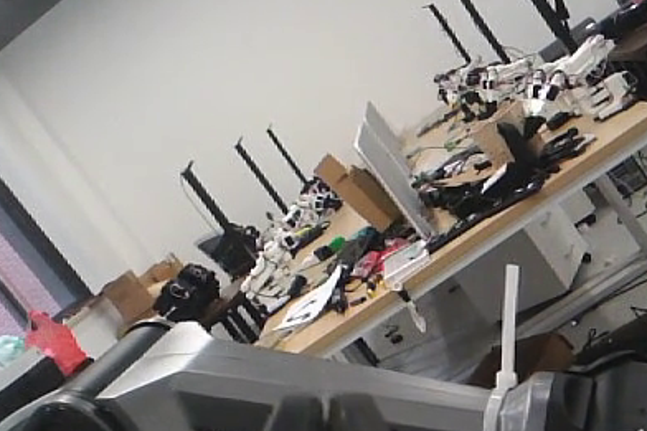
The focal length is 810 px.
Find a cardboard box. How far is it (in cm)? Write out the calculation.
Location: (357, 187)
Edge pixels: (325, 156), (392, 223)
Size in the image = √((392 − 325)² + (223 − 156)²) = 95 px
Actual size ≈ 28.1 cm
Depth = focal length × actual size ÷ size in the image = 810 × 28.1 ÷ 95 = 239.6 cm
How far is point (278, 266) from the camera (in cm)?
273.7
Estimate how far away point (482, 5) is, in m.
4.814
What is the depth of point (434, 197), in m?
2.355
